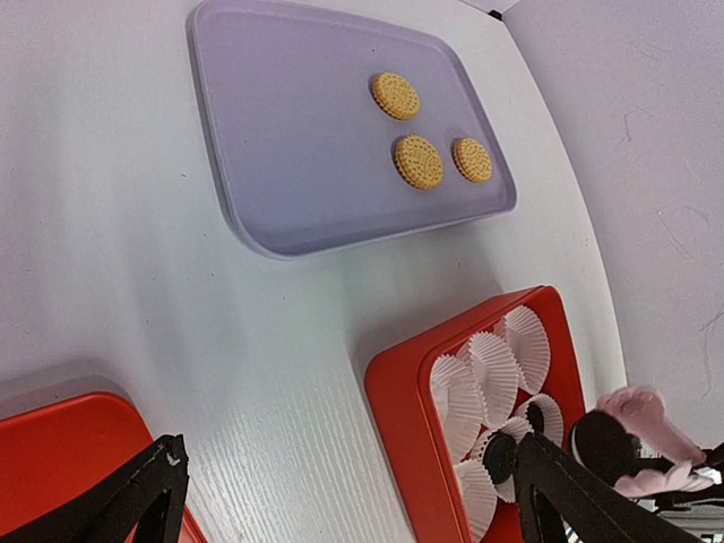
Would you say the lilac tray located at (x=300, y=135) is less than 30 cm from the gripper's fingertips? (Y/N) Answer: Y
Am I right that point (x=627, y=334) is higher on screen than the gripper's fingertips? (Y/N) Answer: Y
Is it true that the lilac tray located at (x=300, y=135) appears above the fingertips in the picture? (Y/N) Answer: Y
